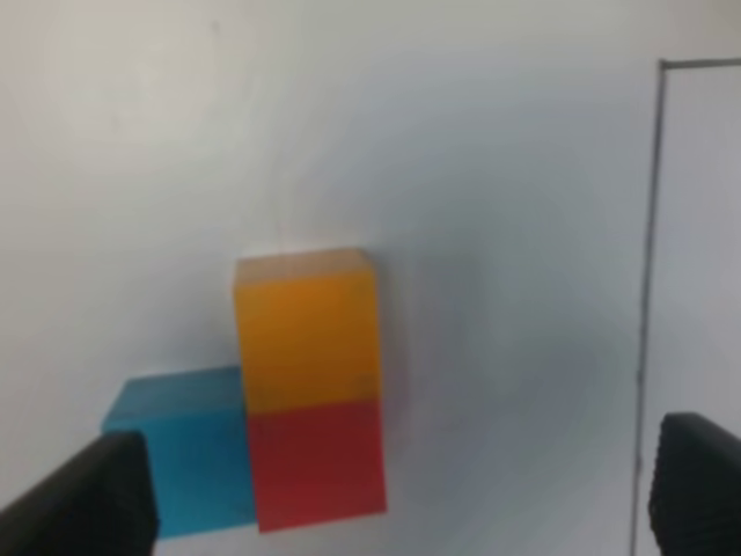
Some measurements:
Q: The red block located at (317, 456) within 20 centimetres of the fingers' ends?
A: Yes
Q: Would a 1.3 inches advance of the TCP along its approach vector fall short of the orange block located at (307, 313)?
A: Yes
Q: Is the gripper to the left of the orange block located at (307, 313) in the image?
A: No
